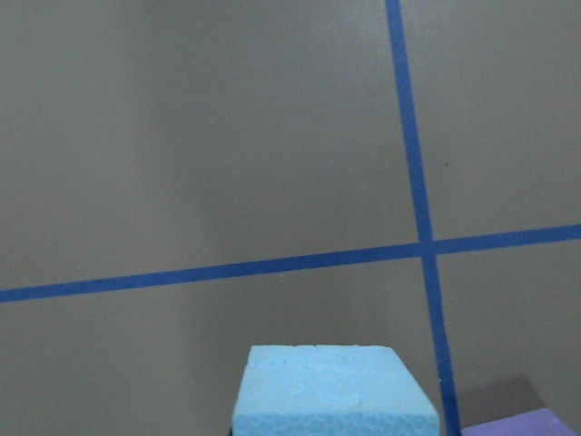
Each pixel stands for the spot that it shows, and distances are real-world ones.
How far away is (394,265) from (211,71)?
0.198 metres

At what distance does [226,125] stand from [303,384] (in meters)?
0.233

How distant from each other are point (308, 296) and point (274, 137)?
0.119m

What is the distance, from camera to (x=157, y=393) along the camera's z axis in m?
0.321

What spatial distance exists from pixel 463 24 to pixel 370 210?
144mm

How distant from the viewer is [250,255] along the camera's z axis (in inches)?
12.26

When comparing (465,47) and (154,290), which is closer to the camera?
(465,47)

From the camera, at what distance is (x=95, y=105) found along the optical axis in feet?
1.075

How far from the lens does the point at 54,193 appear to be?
0.332 metres

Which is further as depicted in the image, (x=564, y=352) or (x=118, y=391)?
(x=118, y=391)

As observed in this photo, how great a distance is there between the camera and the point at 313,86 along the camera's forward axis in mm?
305

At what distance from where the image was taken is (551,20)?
28.4 centimetres

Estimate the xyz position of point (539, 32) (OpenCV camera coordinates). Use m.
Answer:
(0.170, -0.126, 0.285)

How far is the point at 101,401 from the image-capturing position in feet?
1.074

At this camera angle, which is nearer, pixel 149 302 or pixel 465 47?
pixel 465 47

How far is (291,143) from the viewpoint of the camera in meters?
0.308

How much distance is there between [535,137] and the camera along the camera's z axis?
28.5cm

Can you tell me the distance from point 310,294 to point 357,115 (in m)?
0.134

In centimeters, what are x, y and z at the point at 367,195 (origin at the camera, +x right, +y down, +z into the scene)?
(5.5, -1.5, 30.0)

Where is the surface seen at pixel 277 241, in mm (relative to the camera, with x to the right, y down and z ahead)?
(-10, 18, 309)

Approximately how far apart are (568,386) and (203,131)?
0.313 m
